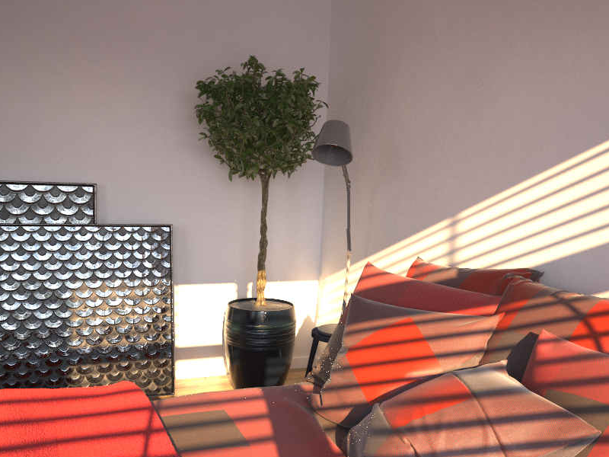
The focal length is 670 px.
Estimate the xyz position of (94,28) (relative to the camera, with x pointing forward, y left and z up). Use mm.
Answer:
(3955, 1201, 1144)

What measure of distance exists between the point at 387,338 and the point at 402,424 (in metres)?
0.65

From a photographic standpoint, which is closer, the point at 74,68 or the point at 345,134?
the point at 345,134

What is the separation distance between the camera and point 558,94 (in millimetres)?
2649

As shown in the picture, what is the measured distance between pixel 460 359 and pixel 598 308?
0.48 m

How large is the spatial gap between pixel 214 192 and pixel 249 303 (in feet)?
2.45

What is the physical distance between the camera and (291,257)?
4.59 m

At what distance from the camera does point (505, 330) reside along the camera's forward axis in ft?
7.64

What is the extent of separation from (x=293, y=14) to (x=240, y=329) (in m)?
2.06

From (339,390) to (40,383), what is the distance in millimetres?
2152

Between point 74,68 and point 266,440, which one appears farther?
point 74,68

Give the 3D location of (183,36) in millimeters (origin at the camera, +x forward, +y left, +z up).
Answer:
(4159, 729, 1162)

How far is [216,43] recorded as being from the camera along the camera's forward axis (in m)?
4.24

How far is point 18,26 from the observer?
3.80 meters

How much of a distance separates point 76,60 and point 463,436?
320 centimetres

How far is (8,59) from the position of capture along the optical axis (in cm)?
379

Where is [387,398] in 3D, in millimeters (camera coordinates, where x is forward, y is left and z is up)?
(2215, -275, -566)

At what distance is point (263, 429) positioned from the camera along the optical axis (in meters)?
2.16

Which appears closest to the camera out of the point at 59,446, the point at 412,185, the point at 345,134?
the point at 59,446

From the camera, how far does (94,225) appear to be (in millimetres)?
3886

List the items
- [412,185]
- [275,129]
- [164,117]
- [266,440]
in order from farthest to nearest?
[164,117] > [275,129] > [412,185] > [266,440]

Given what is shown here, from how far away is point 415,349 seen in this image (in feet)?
7.57
